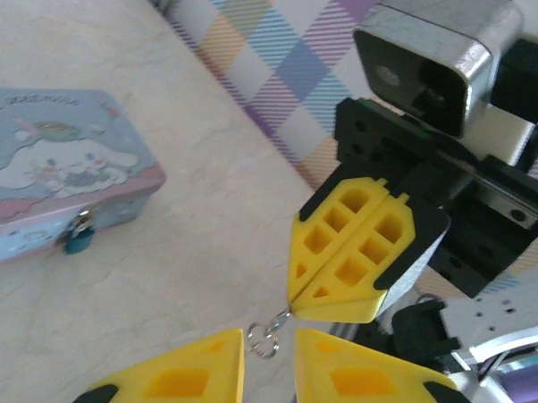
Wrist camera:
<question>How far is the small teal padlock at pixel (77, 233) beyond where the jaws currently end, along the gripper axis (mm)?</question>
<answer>210 millimeters</answer>
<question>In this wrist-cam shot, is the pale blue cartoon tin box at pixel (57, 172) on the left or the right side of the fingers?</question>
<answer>left</answer>
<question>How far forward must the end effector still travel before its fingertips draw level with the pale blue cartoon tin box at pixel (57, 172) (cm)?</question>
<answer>21.0 centimeters</answer>
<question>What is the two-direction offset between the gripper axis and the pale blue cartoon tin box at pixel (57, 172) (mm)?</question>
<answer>left: 175 millimeters; down: 24 millimeters</answer>
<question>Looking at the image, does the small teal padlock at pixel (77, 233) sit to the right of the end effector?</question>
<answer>no</answer>
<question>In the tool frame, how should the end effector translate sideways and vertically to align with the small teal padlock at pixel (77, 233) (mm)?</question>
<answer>left: 173 millimeters; down: 82 millimeters</answer>
